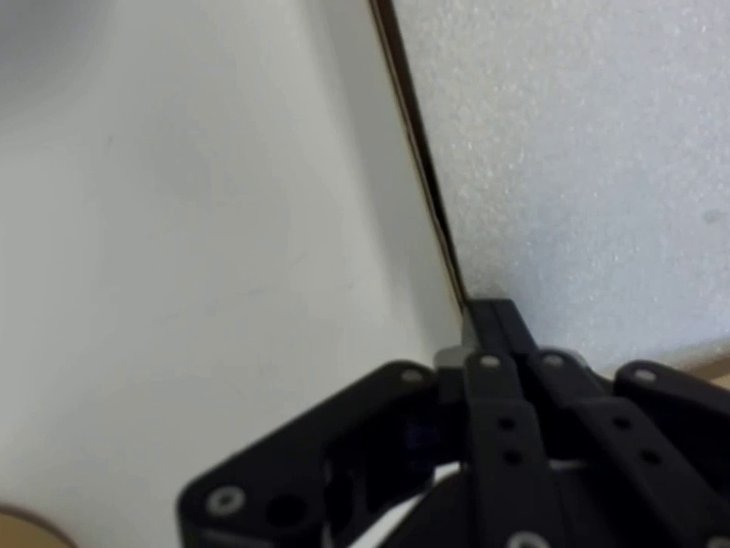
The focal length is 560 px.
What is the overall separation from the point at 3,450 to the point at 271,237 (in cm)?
13.5

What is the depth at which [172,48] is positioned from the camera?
0.186 m

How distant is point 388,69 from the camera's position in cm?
18.8

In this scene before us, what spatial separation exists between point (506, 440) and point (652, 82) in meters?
0.141

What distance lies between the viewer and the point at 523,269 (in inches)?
7.65

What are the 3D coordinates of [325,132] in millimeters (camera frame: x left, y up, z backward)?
(13, 49, -195)

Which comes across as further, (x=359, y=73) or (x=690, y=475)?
(x=359, y=73)

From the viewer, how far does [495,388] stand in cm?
11.6

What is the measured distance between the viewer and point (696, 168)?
0.187 meters

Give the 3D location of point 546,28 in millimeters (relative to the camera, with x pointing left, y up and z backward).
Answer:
(-56, 76, -171)

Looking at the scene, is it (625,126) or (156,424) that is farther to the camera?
(156,424)

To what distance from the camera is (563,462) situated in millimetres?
104

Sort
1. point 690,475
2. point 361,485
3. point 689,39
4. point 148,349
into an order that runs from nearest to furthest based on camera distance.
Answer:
point 690,475
point 361,485
point 689,39
point 148,349

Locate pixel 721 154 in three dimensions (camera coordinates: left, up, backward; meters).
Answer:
(-0.121, 0.040, -0.185)

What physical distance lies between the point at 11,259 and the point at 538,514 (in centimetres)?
20.0

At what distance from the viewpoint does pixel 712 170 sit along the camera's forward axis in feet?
0.614

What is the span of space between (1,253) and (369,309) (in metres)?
0.132

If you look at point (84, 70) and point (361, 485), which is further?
point (84, 70)

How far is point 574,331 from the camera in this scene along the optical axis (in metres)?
0.202

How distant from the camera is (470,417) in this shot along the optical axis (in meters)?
0.099

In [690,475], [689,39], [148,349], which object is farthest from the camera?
[148,349]

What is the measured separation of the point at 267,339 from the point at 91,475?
9.2 centimetres

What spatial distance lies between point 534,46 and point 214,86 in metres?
0.105
